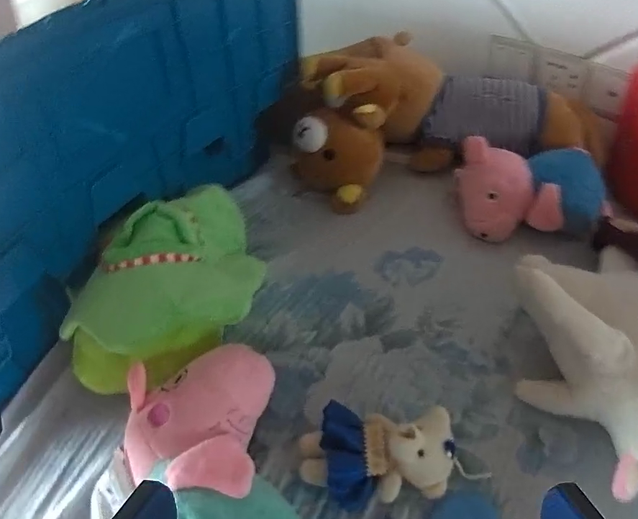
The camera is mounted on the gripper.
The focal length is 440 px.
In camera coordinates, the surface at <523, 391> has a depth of 31.9 cm.
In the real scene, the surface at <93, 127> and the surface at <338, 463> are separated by 32.7 cm, point to point.
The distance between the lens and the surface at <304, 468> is 28.1 cm.
